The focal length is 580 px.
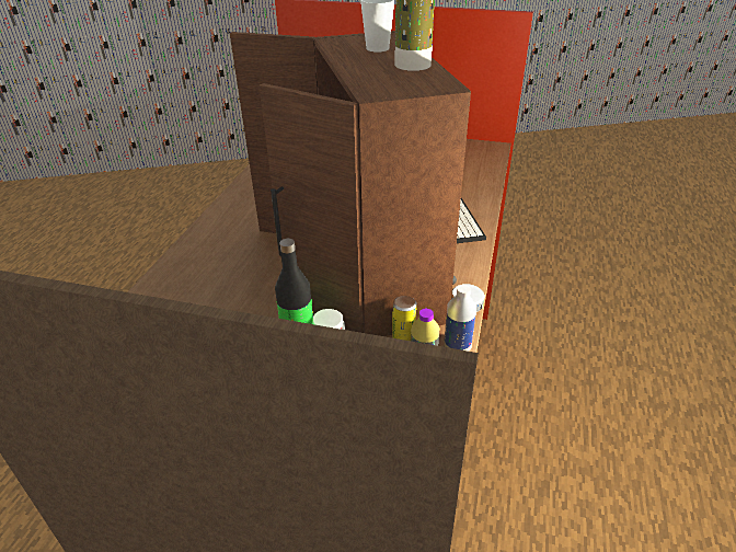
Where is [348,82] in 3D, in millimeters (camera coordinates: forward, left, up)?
(1127, 37, 378)

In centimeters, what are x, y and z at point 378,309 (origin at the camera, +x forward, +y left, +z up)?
(134.0, -2.4, -7.8)

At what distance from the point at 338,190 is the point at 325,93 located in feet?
1.37

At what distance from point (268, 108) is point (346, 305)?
46.7 centimetres

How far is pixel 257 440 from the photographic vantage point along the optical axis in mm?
945

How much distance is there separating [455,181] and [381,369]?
0.55 m

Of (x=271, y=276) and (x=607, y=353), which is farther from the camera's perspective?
(x=607, y=353)

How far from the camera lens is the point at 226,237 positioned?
1.75 meters

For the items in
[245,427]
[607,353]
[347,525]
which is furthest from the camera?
[607,353]

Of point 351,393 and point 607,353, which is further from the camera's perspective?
point 607,353

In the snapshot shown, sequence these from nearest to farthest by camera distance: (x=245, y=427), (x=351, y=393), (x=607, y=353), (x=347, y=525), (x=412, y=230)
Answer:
(x=351, y=393) → (x=245, y=427) → (x=347, y=525) → (x=412, y=230) → (x=607, y=353)

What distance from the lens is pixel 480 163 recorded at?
6.971ft

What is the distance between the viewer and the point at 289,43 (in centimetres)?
140.0

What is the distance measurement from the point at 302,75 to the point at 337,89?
0.09m

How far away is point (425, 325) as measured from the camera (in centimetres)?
124.4

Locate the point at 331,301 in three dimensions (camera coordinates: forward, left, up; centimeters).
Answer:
(136.1, 8.6, -6.1)

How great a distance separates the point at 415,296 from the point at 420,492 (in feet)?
1.72

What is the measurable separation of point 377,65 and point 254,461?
2.694 feet

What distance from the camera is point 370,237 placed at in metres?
1.21

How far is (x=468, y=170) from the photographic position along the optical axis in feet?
6.84

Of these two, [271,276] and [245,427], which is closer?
[245,427]

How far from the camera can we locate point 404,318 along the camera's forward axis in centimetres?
128.4

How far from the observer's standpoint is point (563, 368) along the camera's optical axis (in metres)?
2.56
